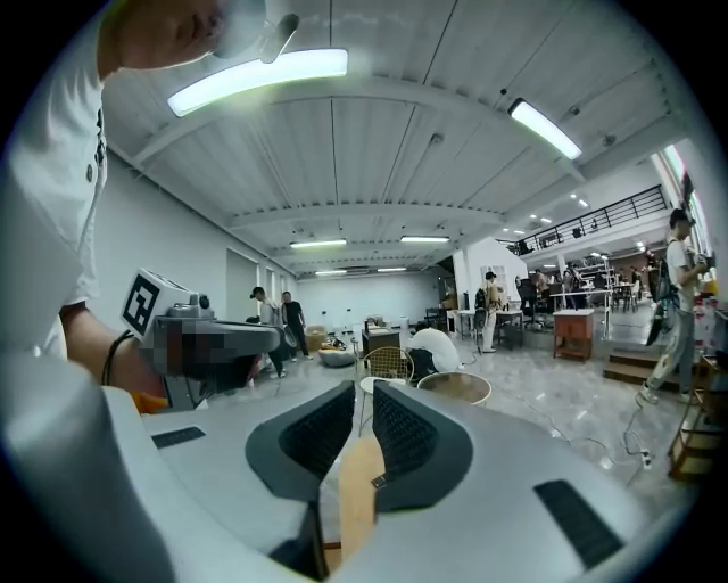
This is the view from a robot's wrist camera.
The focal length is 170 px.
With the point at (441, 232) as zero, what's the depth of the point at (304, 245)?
Something like -0.82 m.
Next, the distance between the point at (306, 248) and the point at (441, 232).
I get 3.48 m.
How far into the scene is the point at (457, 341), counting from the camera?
4.16 m or so.
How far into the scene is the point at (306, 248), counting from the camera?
It's 4.15 m away.
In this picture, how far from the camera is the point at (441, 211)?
2.83 m.
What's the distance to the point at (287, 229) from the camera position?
Its depth is about 3.21 m.
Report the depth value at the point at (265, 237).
It's roughly 3.37 m from the lens.
